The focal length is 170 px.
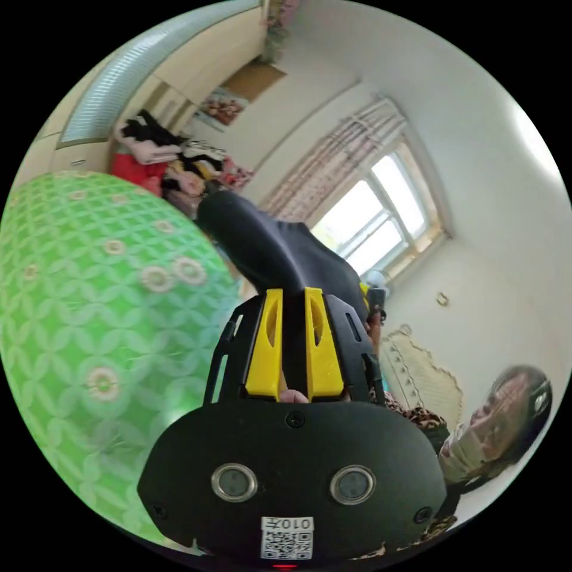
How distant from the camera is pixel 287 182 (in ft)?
5.155

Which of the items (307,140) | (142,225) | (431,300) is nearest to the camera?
(142,225)

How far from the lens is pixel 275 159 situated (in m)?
1.515

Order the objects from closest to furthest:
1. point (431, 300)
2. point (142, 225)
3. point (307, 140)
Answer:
point (142, 225) → point (307, 140) → point (431, 300)

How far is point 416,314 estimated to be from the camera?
2184mm

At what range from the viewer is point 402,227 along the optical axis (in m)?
2.390

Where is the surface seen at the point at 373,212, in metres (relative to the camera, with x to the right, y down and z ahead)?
(1.398, -1.271, 2.335)

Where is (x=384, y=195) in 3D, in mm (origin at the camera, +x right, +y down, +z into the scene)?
(1491, -1471, 2095)

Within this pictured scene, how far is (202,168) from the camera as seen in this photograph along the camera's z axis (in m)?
1.161

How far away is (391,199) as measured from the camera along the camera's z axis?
210.7 cm

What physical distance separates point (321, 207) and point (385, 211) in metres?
1.344

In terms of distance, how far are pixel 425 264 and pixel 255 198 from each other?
10.029 feet

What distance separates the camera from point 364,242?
2563mm

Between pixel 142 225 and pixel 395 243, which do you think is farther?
pixel 395 243

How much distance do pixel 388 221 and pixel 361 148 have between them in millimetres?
1400

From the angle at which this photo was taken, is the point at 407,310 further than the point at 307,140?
Yes

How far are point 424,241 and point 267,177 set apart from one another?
2940mm

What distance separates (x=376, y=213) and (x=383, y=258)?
0.866m

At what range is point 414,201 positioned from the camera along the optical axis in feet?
7.244

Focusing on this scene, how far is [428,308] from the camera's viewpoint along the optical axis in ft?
6.808

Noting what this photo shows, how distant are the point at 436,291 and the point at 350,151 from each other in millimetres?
2427

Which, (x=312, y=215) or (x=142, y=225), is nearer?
(x=142, y=225)

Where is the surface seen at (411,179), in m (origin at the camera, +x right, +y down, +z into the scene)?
(2.007, -1.813, 1.896)
